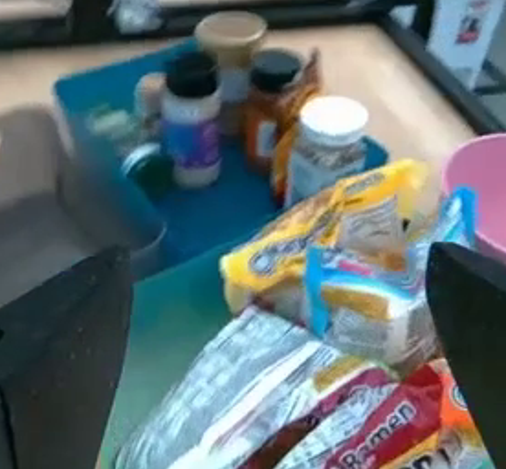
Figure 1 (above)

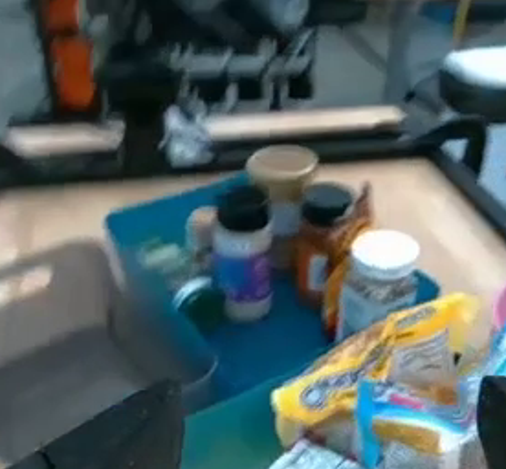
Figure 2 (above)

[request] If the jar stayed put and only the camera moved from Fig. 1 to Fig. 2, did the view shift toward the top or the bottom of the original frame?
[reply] The top
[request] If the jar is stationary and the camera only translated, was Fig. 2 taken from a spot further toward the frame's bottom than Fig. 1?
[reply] No
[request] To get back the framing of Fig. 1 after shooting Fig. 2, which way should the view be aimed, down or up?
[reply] Down
